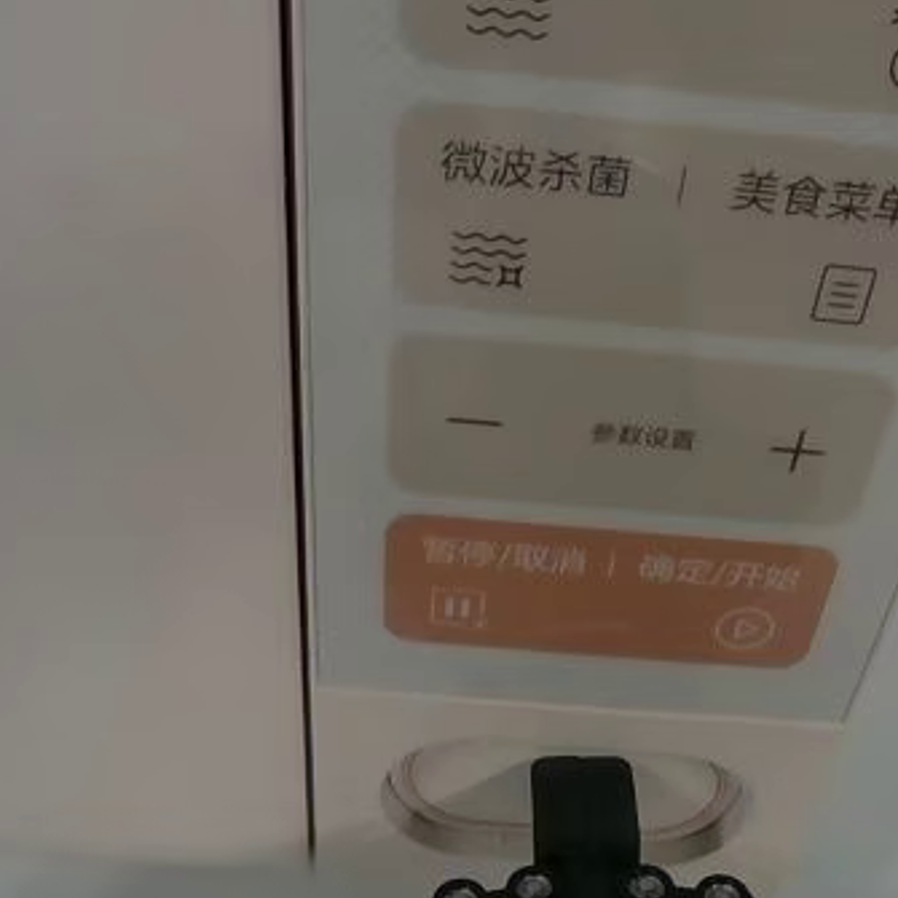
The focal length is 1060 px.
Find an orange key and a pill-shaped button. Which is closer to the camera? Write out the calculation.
Orange key: pixel (612, 599), depth ~ 13.9 cm
Pill-shaped button: pixel (454, 789), depth ~ 16.4 cm
Comparison: 13.9 < 16.4
Answer: orange key
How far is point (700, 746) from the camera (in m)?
0.16
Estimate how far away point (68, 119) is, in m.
0.10
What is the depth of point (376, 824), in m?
0.17
